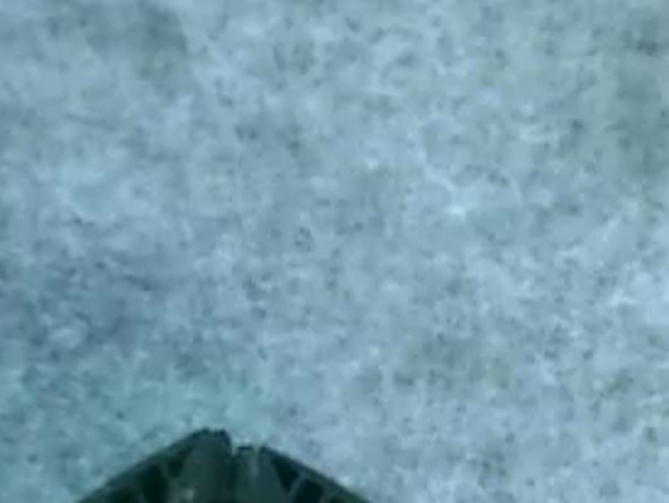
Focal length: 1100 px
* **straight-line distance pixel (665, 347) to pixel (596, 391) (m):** 0.010
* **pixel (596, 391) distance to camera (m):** 0.137
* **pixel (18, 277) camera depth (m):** 0.132
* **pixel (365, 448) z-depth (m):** 0.136
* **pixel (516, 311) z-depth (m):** 0.137
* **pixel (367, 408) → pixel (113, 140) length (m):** 0.045
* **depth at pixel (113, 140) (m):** 0.134
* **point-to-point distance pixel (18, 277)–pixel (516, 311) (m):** 0.061
